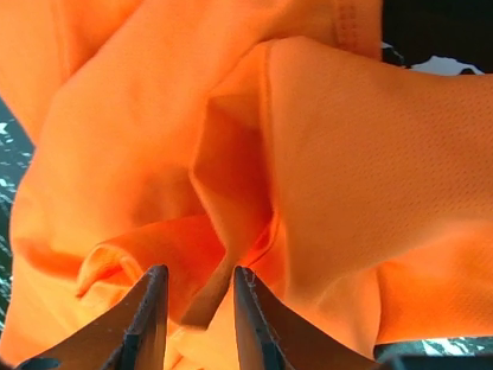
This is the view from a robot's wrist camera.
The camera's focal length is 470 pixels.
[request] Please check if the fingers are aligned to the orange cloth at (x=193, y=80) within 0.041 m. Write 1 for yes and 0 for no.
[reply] 1
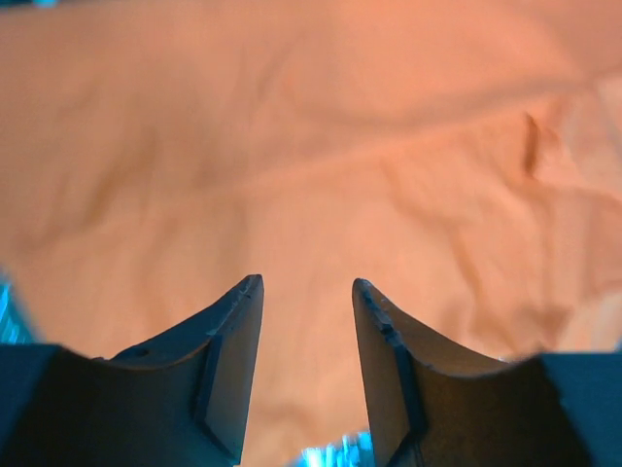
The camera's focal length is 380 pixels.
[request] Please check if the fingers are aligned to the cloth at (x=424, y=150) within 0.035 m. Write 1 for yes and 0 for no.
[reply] 0
